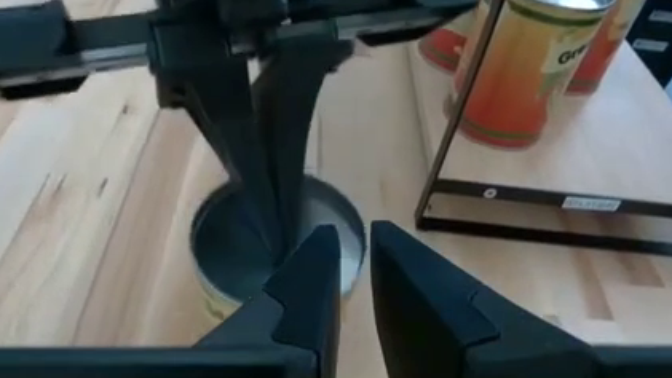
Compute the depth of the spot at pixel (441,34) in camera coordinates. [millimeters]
376 mm.
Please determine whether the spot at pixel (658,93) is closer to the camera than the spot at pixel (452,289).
No.
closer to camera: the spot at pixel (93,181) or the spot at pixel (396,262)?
The spot at pixel (396,262).
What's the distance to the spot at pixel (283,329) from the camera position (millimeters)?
63 mm.
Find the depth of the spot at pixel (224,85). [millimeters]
181 mm.
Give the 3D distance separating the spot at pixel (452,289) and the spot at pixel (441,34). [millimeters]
331 mm.
